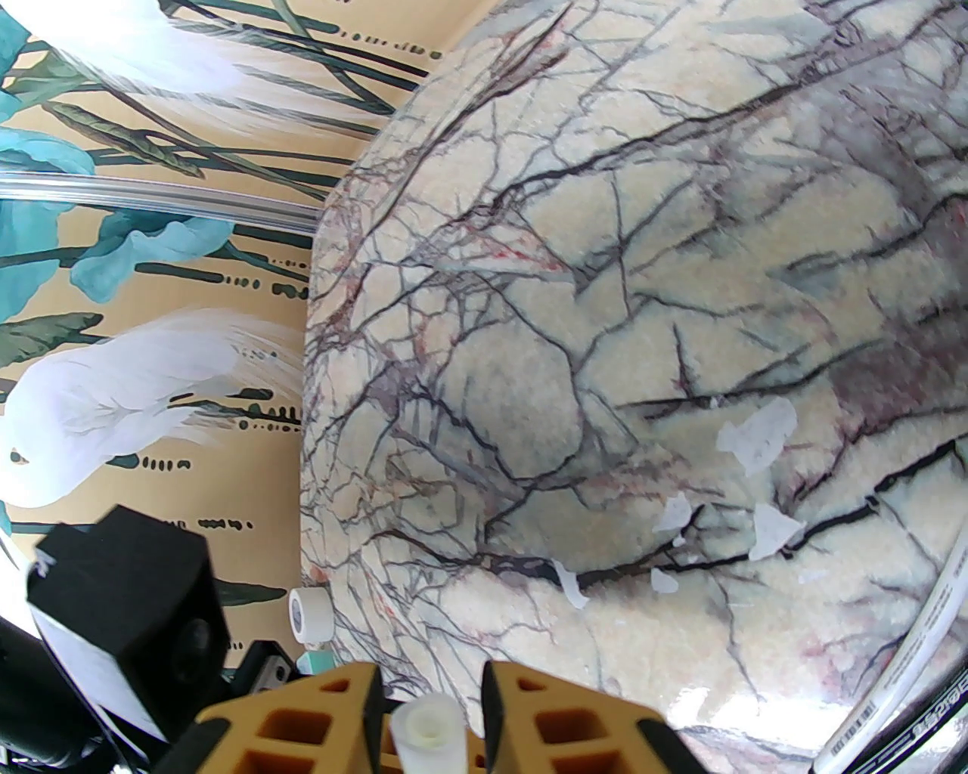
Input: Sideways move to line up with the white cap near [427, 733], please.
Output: 0.4 centimeters to the left
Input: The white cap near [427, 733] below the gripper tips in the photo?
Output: yes
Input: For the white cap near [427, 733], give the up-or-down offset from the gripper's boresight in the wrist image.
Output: 1.9 centimeters down
